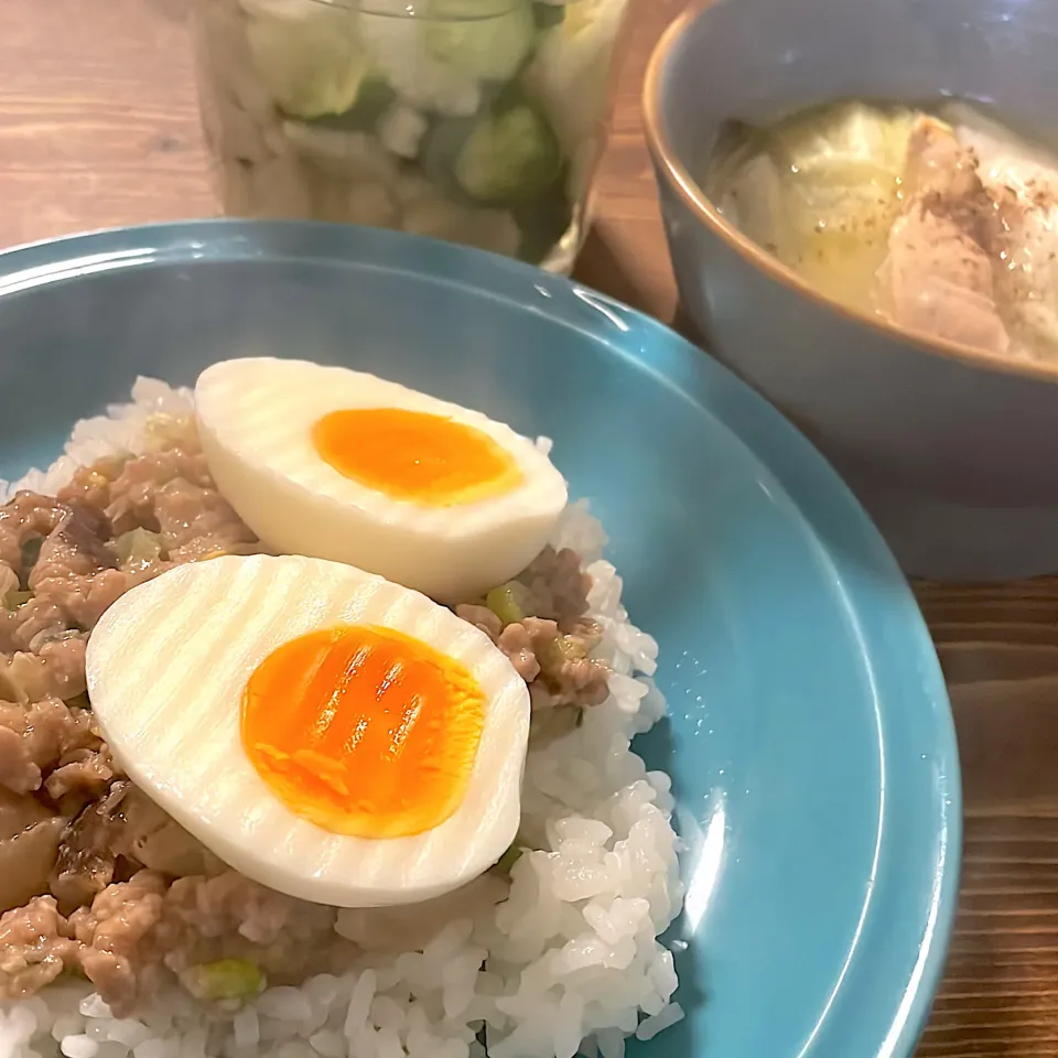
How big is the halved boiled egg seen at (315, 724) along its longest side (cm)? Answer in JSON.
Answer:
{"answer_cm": 5.7}
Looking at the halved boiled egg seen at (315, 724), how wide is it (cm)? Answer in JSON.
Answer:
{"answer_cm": 4.0}
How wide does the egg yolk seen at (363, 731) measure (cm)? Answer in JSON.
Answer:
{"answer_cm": 2.9}
